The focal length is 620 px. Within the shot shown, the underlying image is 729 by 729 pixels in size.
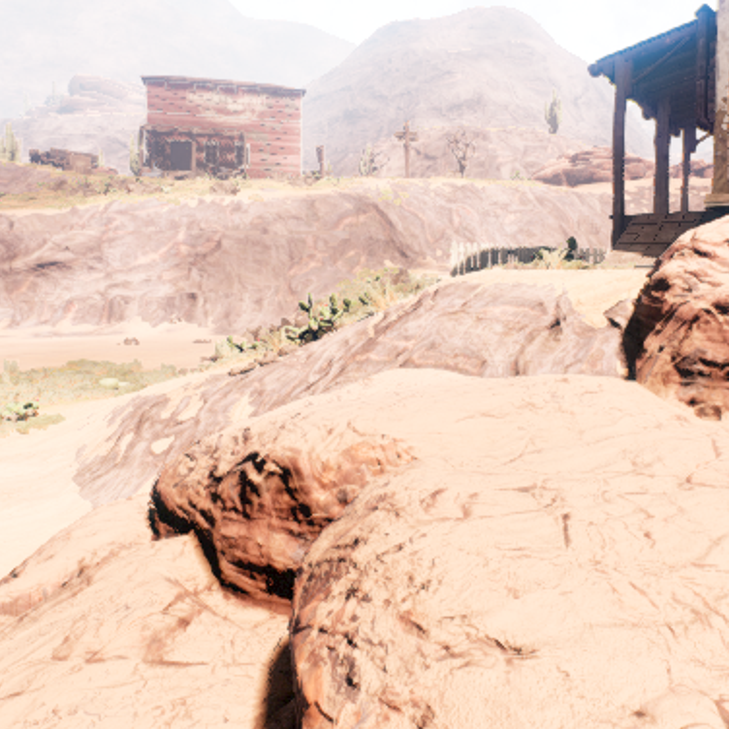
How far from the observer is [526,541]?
5.80 feet

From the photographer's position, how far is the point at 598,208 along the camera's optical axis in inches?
1261

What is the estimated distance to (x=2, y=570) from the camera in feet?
18.0

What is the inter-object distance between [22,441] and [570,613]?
9.26m

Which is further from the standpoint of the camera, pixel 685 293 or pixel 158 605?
pixel 685 293

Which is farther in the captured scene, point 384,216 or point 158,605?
point 384,216

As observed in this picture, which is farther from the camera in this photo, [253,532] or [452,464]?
[253,532]

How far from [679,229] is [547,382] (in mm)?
7169

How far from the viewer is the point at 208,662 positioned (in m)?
2.49

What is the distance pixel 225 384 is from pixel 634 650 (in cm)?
662

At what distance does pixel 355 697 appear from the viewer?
143cm

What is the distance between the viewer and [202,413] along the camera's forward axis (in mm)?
7011

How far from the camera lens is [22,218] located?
25430 mm

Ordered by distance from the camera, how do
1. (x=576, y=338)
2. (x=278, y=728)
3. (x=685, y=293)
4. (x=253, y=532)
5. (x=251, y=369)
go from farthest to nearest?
(x=251, y=369) > (x=576, y=338) > (x=685, y=293) > (x=253, y=532) > (x=278, y=728)

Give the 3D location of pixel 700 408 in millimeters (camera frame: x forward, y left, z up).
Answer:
(3212, -1789, -218)

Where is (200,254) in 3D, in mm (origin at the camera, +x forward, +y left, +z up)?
(24828, 6425, 4495)

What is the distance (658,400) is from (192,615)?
250 centimetres

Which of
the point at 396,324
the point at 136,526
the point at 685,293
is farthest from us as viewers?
the point at 396,324

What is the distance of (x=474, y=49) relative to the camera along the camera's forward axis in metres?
72.6

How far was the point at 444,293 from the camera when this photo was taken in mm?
6010

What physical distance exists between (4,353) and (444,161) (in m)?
42.8

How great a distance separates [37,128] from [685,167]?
75868 millimetres

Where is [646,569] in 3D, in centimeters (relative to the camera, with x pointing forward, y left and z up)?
(160, -72, -51)
